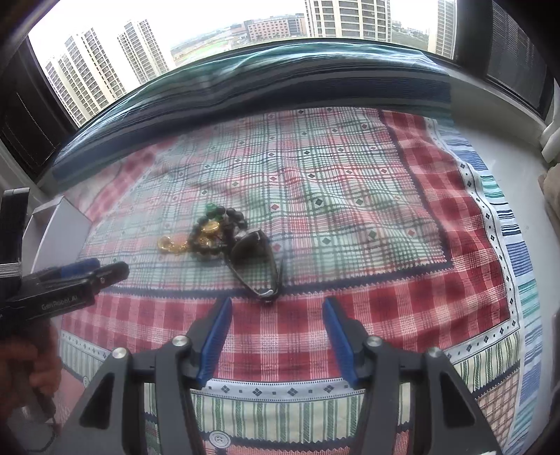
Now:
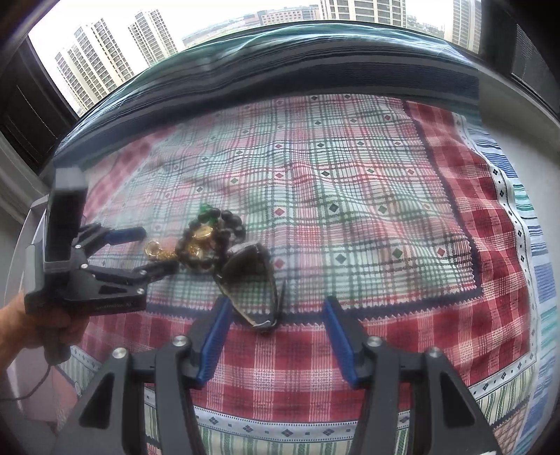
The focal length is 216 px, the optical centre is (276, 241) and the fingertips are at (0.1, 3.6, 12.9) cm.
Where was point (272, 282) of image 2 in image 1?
[272, 261]
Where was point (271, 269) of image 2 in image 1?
[271, 251]
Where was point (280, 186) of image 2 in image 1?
[274, 187]
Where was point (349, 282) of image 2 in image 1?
[334, 259]
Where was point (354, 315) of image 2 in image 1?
[340, 285]
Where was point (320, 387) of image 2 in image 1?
[317, 346]
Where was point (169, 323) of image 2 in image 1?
[182, 305]
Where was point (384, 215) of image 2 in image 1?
[361, 206]
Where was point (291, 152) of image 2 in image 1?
[282, 159]
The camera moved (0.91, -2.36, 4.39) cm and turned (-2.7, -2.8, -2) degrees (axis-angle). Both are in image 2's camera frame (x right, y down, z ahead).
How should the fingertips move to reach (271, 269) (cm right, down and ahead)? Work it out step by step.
Same point in image 1: (271, 251)
Lens distortion: small
With the camera's turn undone = (271, 251) rotated by (2.7, 2.8, 2) degrees = (281, 241)
Parallax in y = 241 - 269 = -28 px
Pixels from centre = 241 - 241 = 0 px
Depth = (focal length · move down - pixels from centre · move ahead) / parallax = (216 · (-2.36) - 0 · 4.39) / (-28) = (-509.76 - 0) / (-28) = -509.76 / (-28) = 18.2 cm
Right of the camera = (x - centre x) · depth / focal length = (271 - 276) · 18.2 / 216 = -0.4 cm
Down from the camera = (y - centre y) · depth / focal length = (269 - 241) · 18.2 / 216 = 2.4 cm
From the fingertips = (right, down, depth) - fingertips = (-0.4, 2.4, 18.2) - (0.1, 3.6, 12.9) = (-0.5, -1.2, 5.3) cm
Is that point where the fingertips would close? no
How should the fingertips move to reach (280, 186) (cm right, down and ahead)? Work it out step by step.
Same point in image 1: (274, 187)
Lens distortion: small
With the camera's turn undone = (274, 187) rotated by (2.7, 2.8, 2) degrees = (287, 176)
Parallax in y = 176 - 186 = -10 px
Pixels from centre = 176 - 241 = -65 px
Depth = (focal length · move down - pixels from centre · move ahead) / parallax = (216 · (-2.36) - (-65) · 4.39) / (-10) = (-509.76 - (-285.35)) / (-10) = -224.41 / (-10) = 22.4 cm
Right of the camera ≈ 0.5 cm
Down from the camera ≈ -5.9 cm
From the fingertips = (right, down, depth) - fingertips = (0.5, -5.9, 22.4) - (0.1, 3.6, 12.9) = (0.4, -9.5, 9.5) cm
Is that point where the fingertips would close? no
